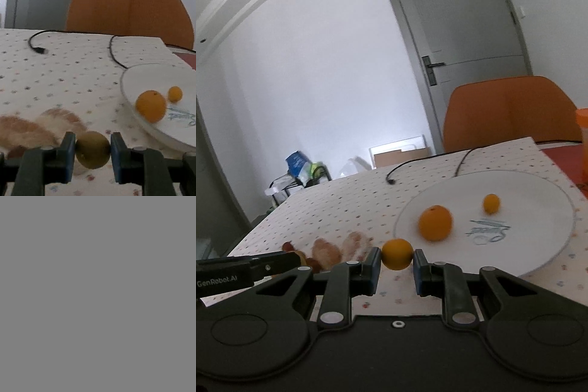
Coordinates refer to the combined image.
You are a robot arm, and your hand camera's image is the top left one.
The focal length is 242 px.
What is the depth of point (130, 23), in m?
0.785
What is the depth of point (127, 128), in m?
0.285
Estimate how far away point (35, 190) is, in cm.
6.9
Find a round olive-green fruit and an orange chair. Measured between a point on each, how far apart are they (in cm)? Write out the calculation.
Round olive-green fruit: pixel (92, 150), depth ~ 13.9 cm
Orange chair: pixel (128, 8), depth ~ 76.8 cm
Offset across the image ~ 30.4 cm
Depth offset = 76.8 - 13.9 = 62.9 cm
Distance = sqrt(offset across the image**2 + depth offset**2) = sqrt(30.4**2 + 62.9**2) = 69.9 cm
